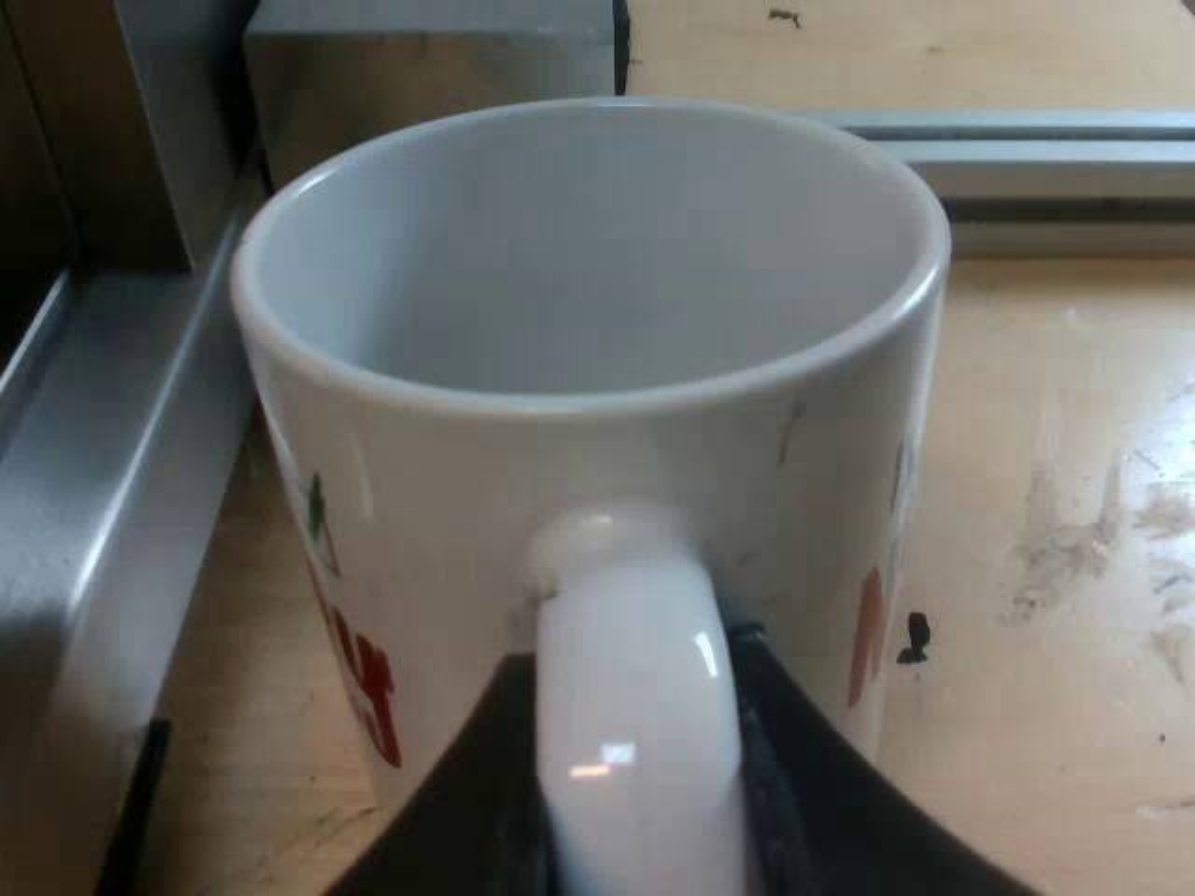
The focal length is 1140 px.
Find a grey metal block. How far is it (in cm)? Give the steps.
Position in the image: (430, 56)
Edges: (254, 94), (615, 94)
Size in the image = 615 - 254 = 361 px
Physical size ≈ 7.5 cm
Depth = focal length × physical size / size in the image = 1140 × 7.5 / 361 = 23.7 cm
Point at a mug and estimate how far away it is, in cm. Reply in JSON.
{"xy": [598, 318], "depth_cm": 17.4}
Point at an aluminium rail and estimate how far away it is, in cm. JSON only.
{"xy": [1046, 159], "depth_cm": 29.3}
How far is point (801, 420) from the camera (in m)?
0.11
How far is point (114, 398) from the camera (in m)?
0.19
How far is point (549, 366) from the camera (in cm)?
17.7
